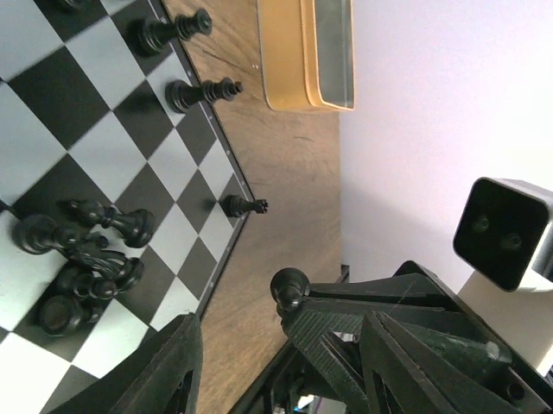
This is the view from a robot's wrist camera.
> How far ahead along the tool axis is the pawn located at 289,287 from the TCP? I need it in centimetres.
3.0 cm.
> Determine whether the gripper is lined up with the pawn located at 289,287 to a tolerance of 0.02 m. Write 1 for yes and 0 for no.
1
